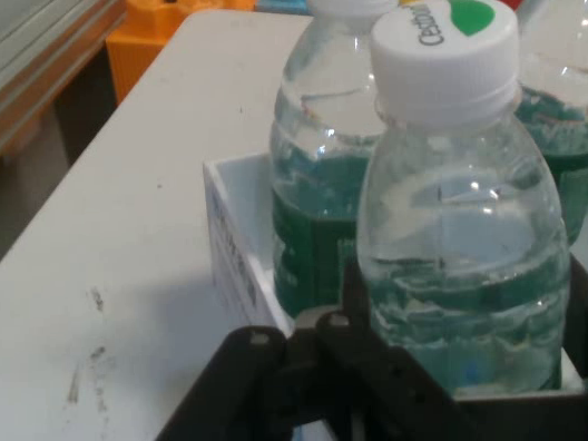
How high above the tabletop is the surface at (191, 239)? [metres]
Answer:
about 0.000 metres
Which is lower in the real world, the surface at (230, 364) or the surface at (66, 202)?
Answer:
the surface at (66, 202)
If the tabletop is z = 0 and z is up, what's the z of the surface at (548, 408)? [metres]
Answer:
about 0.162 metres
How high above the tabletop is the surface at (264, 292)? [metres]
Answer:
about 0.078 metres
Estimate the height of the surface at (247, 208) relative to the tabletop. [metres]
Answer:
about 0.052 metres
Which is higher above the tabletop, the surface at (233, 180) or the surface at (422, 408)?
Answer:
the surface at (422, 408)
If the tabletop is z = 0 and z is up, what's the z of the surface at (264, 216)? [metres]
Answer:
about 0.047 metres
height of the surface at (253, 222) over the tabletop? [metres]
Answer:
about 0.044 metres
